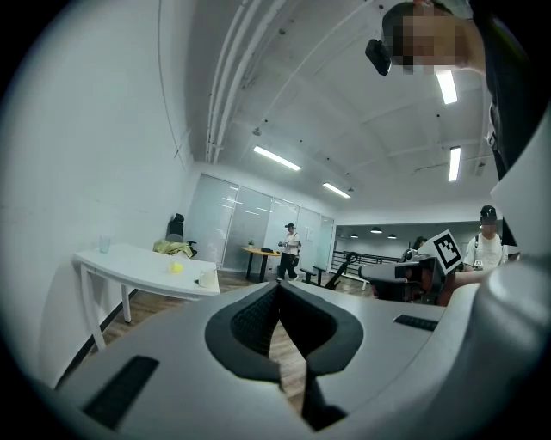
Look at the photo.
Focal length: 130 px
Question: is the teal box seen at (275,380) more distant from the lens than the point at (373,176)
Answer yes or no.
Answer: I can't find the teal box in this picture.

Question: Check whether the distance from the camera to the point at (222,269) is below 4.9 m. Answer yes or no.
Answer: yes

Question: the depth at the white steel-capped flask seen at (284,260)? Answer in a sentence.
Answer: I can't see the white steel-capped flask here.

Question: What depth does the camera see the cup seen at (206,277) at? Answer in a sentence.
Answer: I'd estimate 0.59 m.

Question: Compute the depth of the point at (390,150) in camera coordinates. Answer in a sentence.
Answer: I'd say 2.47 m.

